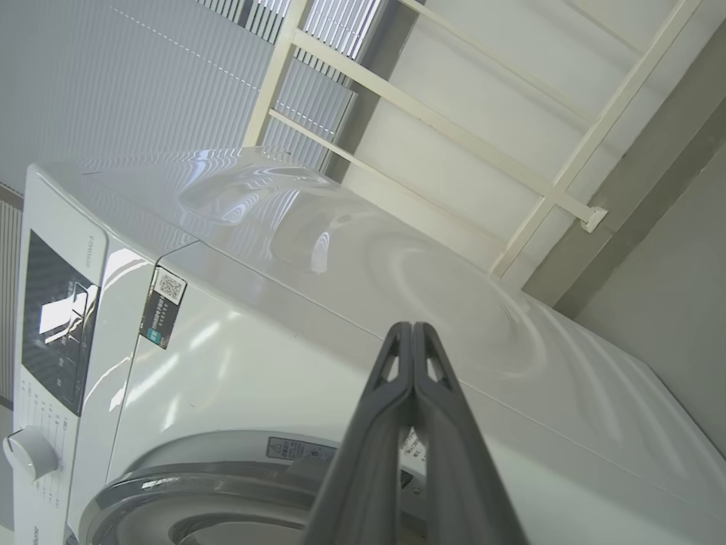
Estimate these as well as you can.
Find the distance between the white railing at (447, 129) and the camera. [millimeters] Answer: 935 mm.
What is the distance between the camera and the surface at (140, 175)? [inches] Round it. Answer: 14 in.
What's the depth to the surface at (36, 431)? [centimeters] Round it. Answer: 37 cm.
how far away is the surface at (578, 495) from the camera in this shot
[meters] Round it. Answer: 0.26 m.
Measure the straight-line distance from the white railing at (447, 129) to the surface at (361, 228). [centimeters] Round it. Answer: 56 cm.
